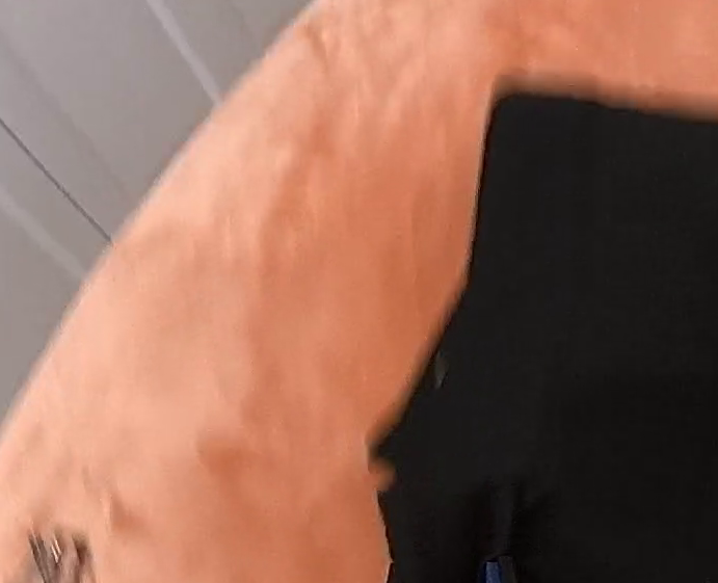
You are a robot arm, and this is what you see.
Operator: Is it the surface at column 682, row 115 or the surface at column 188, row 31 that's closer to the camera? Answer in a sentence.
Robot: Of the surface at column 188, row 31 and the surface at column 682, row 115, the one nearer the lens is the surface at column 682, row 115.
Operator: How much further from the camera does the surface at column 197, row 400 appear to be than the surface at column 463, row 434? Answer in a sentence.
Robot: The front-to-back separation from the surface at column 463, row 434 back to the surface at column 197, row 400 is 2.0 inches.
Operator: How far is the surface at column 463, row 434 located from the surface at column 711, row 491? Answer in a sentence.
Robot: distance from the surface at column 463, row 434 to the surface at column 711, row 491 is roughly 2.4 inches
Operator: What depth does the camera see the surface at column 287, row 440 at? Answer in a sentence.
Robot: Seen from the camera, the surface at column 287, row 440 lies at a depth of 7.1 inches.
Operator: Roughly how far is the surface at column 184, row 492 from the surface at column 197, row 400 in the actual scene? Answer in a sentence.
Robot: The segment joining the surface at column 184, row 492 and the surface at column 197, row 400 has a length of 1.3 inches.
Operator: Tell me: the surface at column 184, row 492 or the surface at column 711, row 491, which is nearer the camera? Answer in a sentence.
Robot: Between the surface at column 184, row 492 and the surface at column 711, row 491, the lens is nearest to the surface at column 711, row 491.
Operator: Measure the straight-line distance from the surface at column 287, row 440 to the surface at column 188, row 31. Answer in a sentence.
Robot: A straight line from the surface at column 287, row 440 to the surface at column 188, row 31 would be 39.5 inches long.
